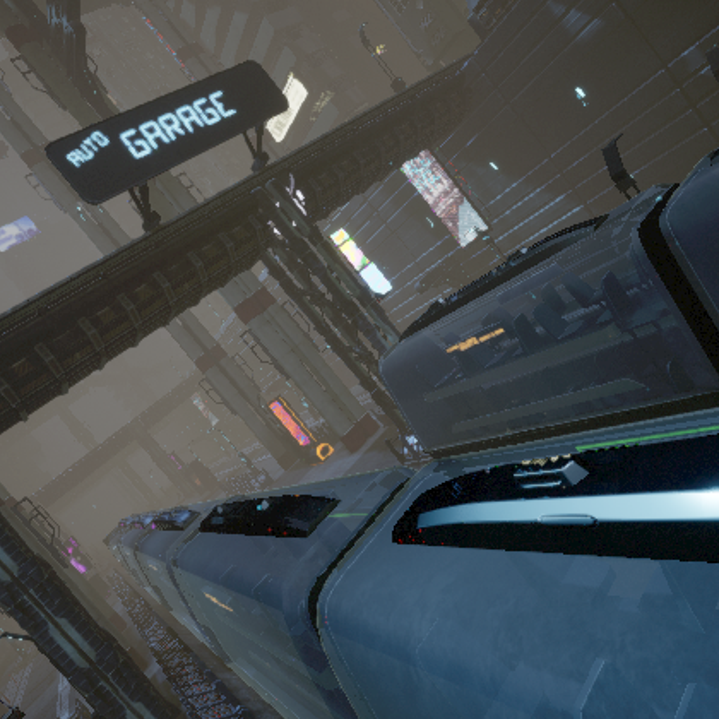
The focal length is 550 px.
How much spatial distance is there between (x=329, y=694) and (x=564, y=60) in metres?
24.8

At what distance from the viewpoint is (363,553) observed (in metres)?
5.28

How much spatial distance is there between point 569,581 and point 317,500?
2.99 metres

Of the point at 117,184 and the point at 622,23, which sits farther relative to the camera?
the point at 622,23

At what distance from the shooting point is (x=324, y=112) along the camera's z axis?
49.7m

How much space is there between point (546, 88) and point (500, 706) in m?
26.0

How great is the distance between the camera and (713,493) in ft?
7.35

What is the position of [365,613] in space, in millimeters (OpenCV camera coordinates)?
(50, 2361, 5139)

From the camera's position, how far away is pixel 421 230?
34.7 m

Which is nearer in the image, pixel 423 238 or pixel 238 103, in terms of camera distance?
pixel 238 103

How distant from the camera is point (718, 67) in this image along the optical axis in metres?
16.4

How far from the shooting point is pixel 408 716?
507cm

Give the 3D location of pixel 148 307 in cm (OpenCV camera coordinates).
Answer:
(-669, -166, 1714)

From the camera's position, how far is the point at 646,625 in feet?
14.3

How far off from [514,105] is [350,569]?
2600cm

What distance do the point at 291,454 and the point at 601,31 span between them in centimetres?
3014

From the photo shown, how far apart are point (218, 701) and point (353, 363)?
41.6 ft

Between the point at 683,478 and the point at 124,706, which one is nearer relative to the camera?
the point at 683,478

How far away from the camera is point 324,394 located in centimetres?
2977

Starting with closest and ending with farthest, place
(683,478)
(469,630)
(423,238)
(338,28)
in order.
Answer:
(683,478), (469,630), (423,238), (338,28)

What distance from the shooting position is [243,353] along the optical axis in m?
65.0

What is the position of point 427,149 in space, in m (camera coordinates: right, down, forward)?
(3.75, -11.75, 30.53)

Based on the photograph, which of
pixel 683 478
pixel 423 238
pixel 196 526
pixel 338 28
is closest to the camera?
pixel 683 478
